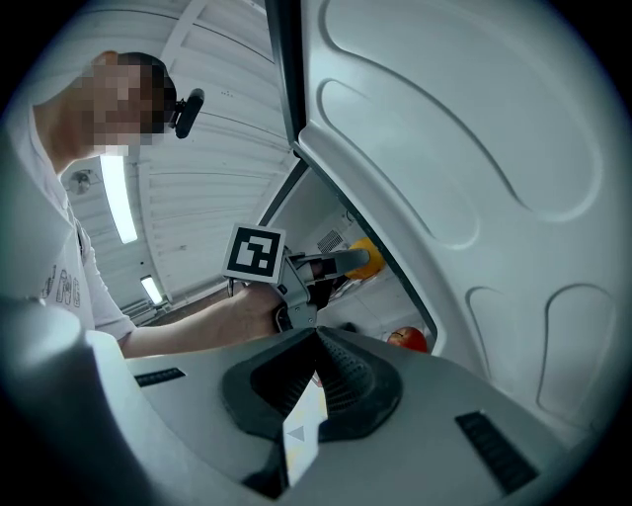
In this image, the depth of the point at column 247, row 241 is roughly 15.9 centimetres.
Given the point at column 235, row 227 and the point at column 391, row 261, the farther one from the lens is the point at column 235, row 227.
The point at column 193, row 273 and the point at column 247, row 241 are 419.2 centimetres apart.
The camera is separated from the point at column 385, row 239 by 10.8 centimetres.
The real-world distance between the point at column 385, row 239 and the point at column 285, row 115 is approximately 15.2 centimetres.
